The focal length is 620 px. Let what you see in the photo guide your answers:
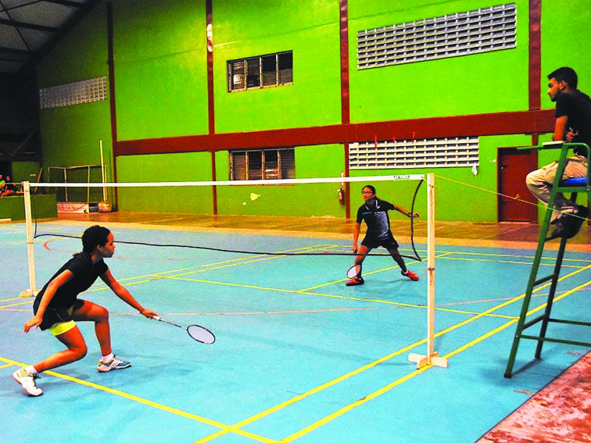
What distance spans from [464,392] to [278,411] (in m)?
1.65

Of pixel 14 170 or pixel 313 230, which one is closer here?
pixel 313 230

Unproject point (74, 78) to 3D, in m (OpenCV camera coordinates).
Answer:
(-11.91, -7.72, 33.59)

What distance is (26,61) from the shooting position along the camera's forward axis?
35.4 m

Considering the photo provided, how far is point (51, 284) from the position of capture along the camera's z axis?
565cm

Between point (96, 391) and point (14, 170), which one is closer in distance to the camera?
point (96, 391)

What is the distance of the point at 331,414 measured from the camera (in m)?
5.02

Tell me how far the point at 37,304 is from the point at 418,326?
14.7 feet

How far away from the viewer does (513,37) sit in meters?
20.3

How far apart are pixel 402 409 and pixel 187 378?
2.16 m

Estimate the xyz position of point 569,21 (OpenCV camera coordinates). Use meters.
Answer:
(8.57, -6.26, 19.36)

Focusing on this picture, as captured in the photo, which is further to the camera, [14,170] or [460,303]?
[14,170]

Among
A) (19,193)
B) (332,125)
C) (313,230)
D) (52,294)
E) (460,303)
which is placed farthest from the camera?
(19,193)

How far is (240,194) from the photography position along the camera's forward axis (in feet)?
90.3

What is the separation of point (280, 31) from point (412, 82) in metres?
6.43

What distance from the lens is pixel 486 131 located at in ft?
69.2

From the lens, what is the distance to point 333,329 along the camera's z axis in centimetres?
781

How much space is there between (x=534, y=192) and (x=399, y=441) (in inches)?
106

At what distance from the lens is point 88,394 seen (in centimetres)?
564

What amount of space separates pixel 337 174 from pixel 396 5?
6667mm

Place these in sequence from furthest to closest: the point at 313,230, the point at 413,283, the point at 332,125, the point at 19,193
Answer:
1. the point at 19,193
2. the point at 332,125
3. the point at 313,230
4. the point at 413,283

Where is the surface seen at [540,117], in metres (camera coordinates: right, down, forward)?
(7.91, -3.35, 19.97)

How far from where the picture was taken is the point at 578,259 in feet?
42.5
